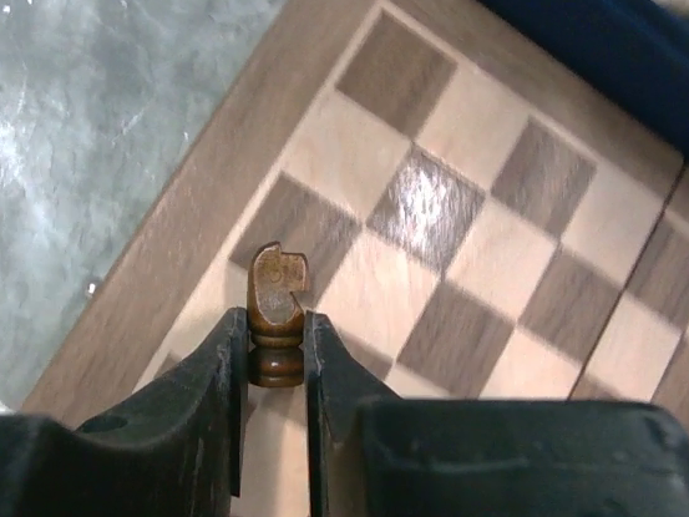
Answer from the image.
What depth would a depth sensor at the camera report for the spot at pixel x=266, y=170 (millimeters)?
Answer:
158 mm
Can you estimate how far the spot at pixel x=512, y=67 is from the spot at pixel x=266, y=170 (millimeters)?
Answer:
89 mm
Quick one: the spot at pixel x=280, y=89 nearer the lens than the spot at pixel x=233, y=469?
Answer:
no
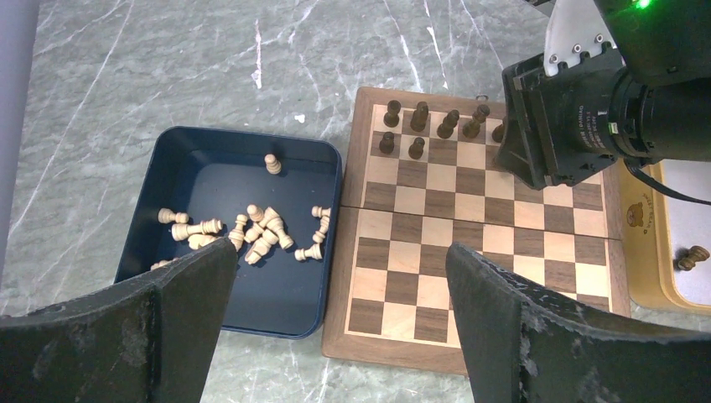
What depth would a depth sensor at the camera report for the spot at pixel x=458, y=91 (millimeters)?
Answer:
439 mm
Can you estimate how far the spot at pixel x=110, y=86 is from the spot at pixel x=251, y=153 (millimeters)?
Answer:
207 mm
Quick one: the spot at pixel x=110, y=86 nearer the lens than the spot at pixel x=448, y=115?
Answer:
no
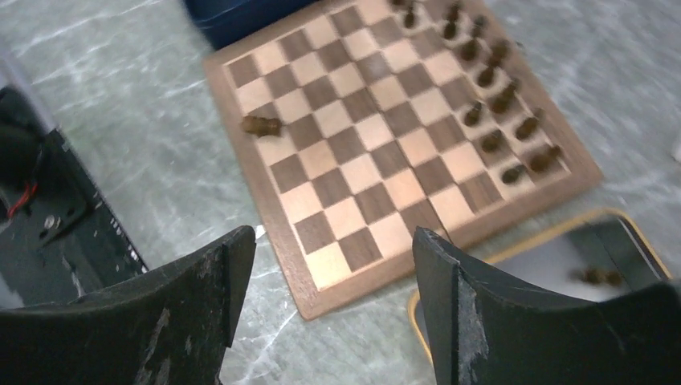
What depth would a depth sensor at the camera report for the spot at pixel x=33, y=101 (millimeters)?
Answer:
407 mm
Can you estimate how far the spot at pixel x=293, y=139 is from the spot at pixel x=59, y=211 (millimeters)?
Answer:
263 mm
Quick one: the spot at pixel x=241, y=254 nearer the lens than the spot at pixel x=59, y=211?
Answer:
yes
